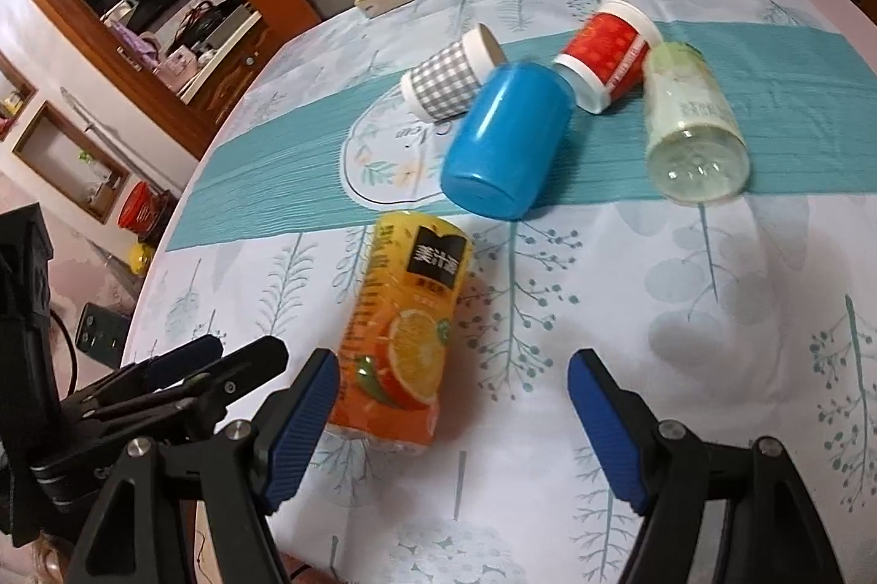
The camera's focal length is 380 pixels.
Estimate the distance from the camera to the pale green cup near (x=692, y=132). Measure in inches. 6.4 inches
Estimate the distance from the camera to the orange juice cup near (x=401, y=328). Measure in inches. 7.2 inches
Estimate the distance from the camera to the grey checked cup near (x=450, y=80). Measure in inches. 11.1 inches
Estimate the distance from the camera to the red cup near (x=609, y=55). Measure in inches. 8.8 inches
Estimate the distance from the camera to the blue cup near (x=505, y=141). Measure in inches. 8.6 inches
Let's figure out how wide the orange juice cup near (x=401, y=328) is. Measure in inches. 2.1 inches
